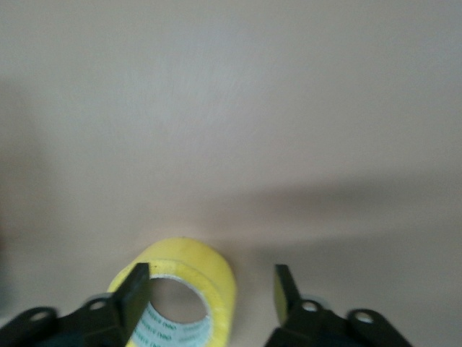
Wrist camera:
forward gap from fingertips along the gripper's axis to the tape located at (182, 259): 0.03 metres.
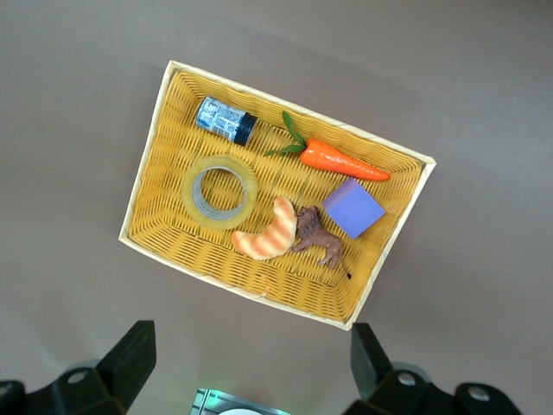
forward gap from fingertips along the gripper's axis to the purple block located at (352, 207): 0.32 metres.
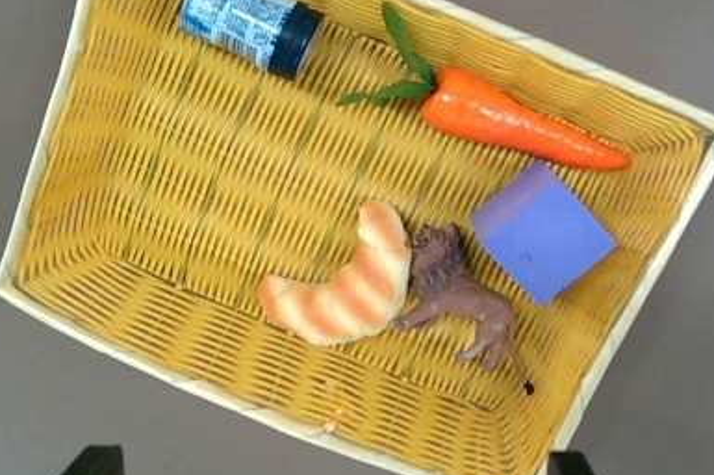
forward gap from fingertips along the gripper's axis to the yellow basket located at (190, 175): 0.35 metres.
